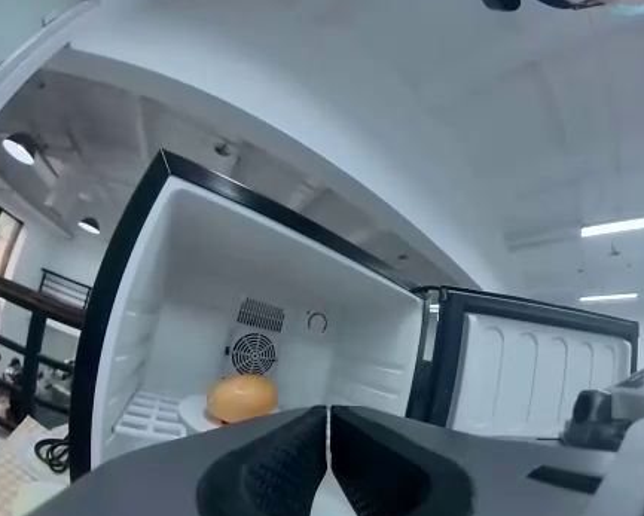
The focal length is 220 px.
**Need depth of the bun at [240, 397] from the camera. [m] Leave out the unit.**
0.217

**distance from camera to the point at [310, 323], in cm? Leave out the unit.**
45.2

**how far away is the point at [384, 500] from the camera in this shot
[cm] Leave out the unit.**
5.2

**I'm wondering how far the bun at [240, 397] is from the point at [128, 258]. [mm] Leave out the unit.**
186

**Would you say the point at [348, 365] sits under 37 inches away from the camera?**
yep

